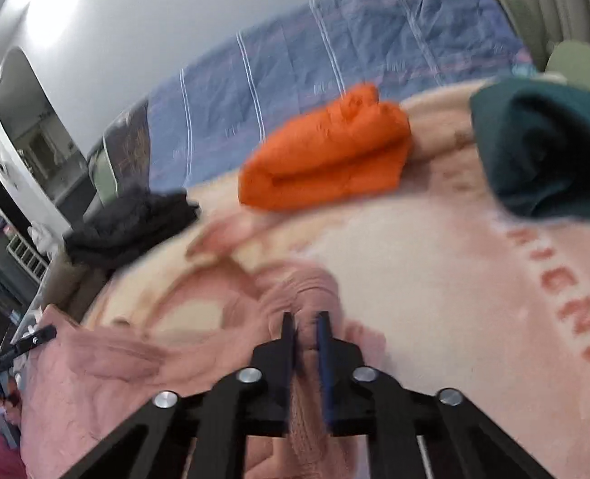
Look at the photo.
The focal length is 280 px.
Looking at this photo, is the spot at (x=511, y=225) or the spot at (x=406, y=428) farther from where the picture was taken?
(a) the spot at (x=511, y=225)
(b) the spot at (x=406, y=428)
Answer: (a)
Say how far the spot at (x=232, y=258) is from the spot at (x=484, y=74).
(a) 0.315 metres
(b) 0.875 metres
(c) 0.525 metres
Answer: (b)
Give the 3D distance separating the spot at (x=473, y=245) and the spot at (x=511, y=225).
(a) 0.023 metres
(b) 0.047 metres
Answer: (b)
